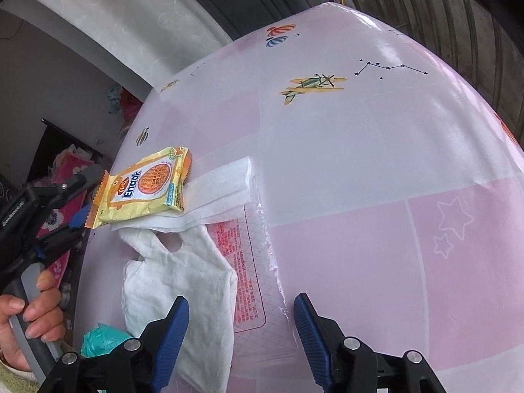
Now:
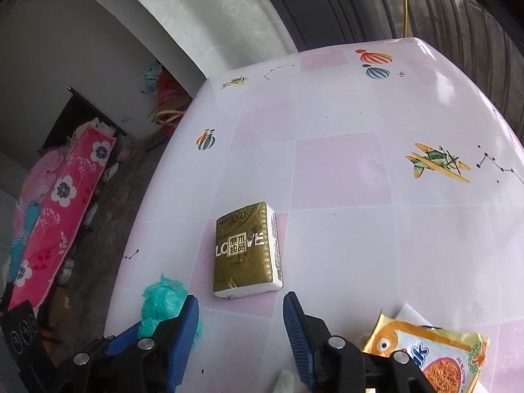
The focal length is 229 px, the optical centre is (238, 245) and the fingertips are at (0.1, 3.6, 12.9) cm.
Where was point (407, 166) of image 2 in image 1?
[279, 99]
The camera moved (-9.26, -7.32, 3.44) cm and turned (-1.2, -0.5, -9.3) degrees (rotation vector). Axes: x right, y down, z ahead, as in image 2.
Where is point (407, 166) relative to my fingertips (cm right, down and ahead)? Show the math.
In image 1: (279, 99)
Lens distortion: too large to triangulate
Depth by eye ≈ 16.5 cm
Right of the camera ≈ 16.1 cm
Down from the camera ≈ -7.4 cm
From the fingertips = (right, down, depth) − fingertips = (16.1, -7.4, 16.5) − (0.1, 3.6, 12.9) = (16.0, -11.0, 3.6) cm
Between the fingers? no
